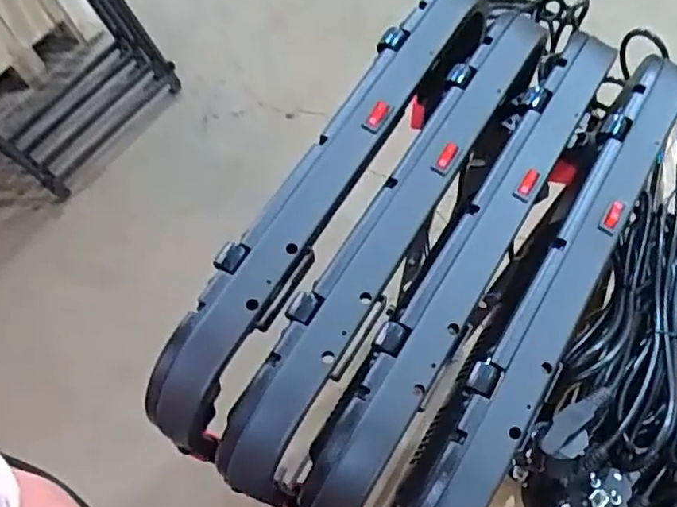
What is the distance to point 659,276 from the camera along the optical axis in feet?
1.618

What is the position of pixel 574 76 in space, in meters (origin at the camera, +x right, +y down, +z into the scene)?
(0.195, -0.142, 0.503)

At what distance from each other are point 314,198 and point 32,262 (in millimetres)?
1590

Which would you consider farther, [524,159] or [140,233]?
[140,233]

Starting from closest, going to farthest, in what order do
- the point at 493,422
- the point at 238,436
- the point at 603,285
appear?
the point at 493,422, the point at 238,436, the point at 603,285

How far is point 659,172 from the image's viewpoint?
571 mm

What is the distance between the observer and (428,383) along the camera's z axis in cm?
41.0

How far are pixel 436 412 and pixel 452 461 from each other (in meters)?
0.051

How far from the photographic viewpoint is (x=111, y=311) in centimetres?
173.8

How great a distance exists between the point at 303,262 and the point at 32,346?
147.8 cm

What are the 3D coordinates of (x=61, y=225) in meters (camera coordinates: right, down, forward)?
(-0.730, -0.054, 1.919)

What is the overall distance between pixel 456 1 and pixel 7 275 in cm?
165.7

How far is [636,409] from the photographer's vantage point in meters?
0.431

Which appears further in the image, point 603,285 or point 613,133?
point 603,285

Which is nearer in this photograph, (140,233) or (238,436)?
(238,436)

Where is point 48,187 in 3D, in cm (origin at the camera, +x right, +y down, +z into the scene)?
(-78.7, -16.0, 200.1)

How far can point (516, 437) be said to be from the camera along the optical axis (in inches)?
14.90

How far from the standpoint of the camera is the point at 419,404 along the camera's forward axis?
0.410 metres

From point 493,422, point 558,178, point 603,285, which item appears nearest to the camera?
point 493,422

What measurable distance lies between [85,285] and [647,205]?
1.569 metres

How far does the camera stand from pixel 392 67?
54.1 cm

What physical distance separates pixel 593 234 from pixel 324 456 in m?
0.252

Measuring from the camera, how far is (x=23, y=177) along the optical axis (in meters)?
2.018
